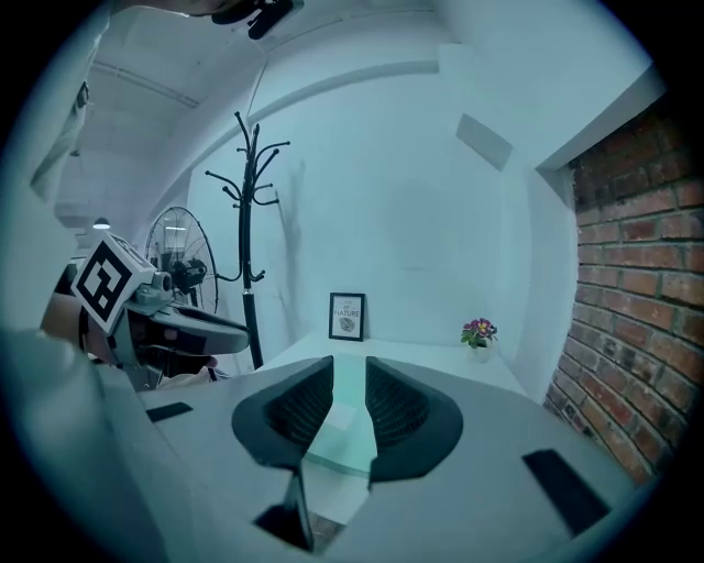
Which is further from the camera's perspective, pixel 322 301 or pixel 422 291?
pixel 322 301

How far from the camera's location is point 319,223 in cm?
74.1

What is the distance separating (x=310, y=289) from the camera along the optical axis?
0.783 metres

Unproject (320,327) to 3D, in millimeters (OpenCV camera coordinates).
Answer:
(-150, 244, 782)

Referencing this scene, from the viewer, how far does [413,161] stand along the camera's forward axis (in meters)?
0.583

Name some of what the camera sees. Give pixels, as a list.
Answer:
- folder (330,449)

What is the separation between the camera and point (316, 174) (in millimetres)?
727

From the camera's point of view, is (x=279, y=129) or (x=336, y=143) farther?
(x=279, y=129)

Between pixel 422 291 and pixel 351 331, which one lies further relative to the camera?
pixel 351 331

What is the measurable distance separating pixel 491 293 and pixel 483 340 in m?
0.200

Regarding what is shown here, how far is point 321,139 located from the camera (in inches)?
27.61

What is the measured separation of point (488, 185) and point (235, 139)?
65.32 inches

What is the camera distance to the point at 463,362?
18.72 inches

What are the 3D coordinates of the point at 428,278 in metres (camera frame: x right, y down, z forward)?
(0.295, 0.007, 0.609)

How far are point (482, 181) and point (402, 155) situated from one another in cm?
34.2

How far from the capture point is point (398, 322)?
25.93 inches

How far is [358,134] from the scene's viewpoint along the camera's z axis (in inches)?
25.26

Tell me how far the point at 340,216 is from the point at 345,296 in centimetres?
35.1
